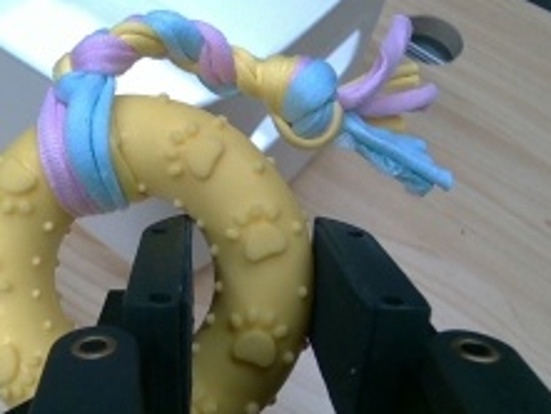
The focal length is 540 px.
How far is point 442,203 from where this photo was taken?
1.119ft

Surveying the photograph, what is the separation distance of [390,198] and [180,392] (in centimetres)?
27.7

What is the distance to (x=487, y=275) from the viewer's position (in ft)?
1.049

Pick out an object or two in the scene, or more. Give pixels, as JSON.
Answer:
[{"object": "yellow ring toy", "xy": [48, 285]}]

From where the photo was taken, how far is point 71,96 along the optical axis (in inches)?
3.61

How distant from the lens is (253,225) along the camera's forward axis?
92 millimetres

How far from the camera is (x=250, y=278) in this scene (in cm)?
9.2

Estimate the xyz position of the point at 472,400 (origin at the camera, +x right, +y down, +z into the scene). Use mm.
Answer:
(22, 22, 63)

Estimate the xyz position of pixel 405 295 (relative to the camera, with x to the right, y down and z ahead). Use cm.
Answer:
(1.8, 1.2, 7.7)

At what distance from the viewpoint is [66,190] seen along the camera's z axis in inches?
3.59

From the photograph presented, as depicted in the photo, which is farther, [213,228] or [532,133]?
[532,133]

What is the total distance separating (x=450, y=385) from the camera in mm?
66

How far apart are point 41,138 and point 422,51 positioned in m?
0.374

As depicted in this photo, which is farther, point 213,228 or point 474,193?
point 474,193

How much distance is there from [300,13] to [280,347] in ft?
0.923

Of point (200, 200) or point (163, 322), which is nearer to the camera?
point (163, 322)

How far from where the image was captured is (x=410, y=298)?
77 millimetres

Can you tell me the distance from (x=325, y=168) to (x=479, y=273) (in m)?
0.107
